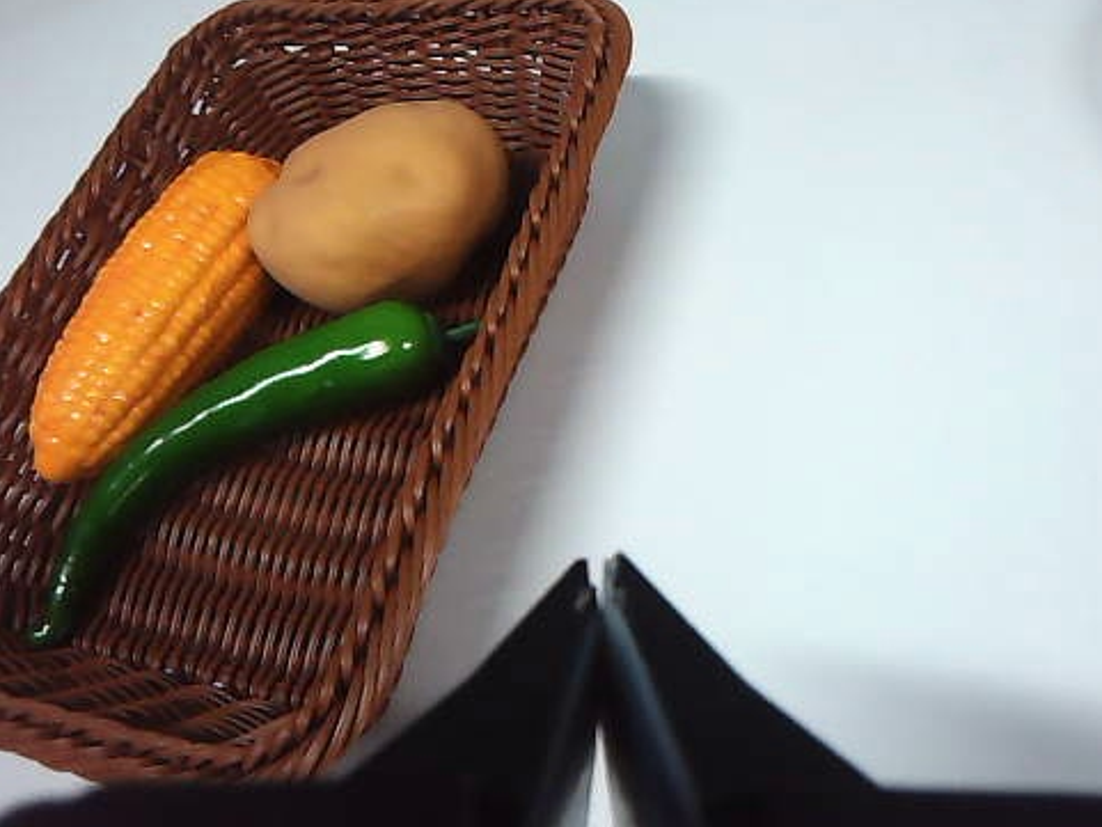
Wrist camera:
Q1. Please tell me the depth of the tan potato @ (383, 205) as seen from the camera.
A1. 32.9 cm

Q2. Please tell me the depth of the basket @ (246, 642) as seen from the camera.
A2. 31.4 cm

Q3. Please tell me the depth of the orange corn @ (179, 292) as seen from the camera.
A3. 34.5 cm

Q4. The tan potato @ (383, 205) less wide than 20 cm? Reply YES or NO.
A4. YES

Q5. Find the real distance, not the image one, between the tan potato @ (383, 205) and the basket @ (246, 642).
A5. 14.1 cm

